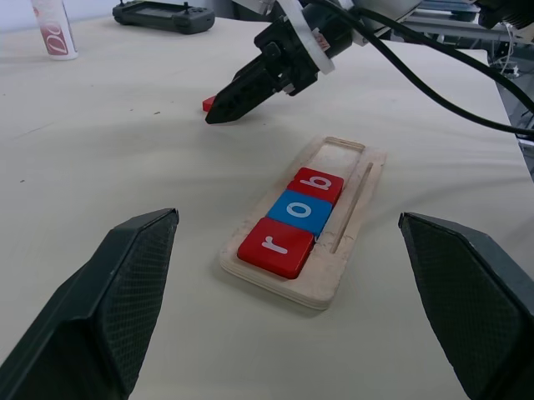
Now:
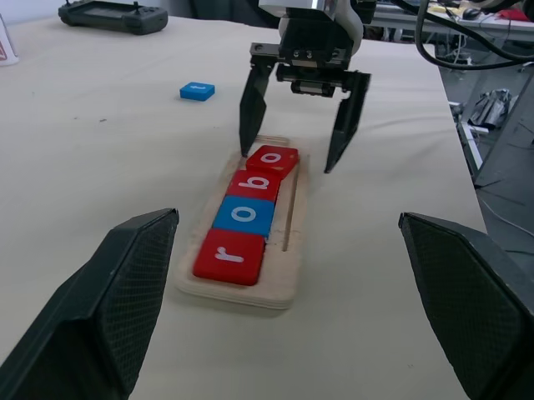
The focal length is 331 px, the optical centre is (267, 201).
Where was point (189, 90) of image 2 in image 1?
hidden
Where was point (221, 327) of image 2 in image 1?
[260, 316]
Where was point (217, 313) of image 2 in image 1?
[257, 303]
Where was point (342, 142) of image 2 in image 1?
moved
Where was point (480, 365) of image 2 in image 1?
on the gripper
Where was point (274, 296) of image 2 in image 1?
[312, 291]
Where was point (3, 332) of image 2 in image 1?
hidden
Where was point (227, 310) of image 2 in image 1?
[266, 301]
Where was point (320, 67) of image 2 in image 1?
moved
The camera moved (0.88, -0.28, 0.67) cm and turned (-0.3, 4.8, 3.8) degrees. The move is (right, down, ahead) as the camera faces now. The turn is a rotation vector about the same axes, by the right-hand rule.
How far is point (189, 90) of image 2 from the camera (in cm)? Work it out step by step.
In image 1: hidden, so can't triangulate
Estimated depth ≈ 37.8 cm
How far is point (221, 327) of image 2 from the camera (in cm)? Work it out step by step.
In image 1: (260, 316)
Lens distortion: small
Without the rotation = (260, 316) rotated by (0.3, -4.8, -3.8) degrees = (240, 316)
Shift in x = 240 − 221 = 19 px
Pixels from centre = 240 − 267 = -27 px
Depth = (focal length × move right − pixels from centre × move ahead) ÷ shift = (331 × 0.88 − (-27) × 0.67) ÷ 19 = (291.28 − (-18.09)) ÷ 19 = 309.37 ÷ 19 = 16.3 cm
